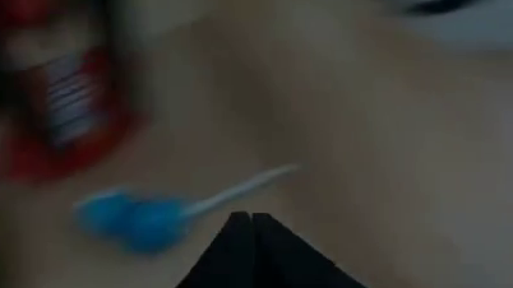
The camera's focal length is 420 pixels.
The range from the camera to the blue lollipop at (132, 219) is 168 millimetres.
The blue lollipop at (132, 219) is positioned to the gripper's left.
